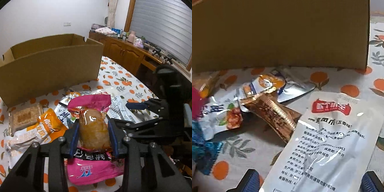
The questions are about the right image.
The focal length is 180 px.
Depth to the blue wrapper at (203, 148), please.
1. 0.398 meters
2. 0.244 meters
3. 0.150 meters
3
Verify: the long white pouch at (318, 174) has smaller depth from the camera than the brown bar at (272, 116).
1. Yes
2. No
1
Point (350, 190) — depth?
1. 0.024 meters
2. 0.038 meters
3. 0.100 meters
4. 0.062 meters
3
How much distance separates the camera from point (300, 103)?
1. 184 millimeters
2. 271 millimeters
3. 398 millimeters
1
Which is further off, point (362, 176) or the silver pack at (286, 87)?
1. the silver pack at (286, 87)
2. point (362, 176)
1
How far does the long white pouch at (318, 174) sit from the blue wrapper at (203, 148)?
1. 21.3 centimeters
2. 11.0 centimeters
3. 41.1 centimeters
2
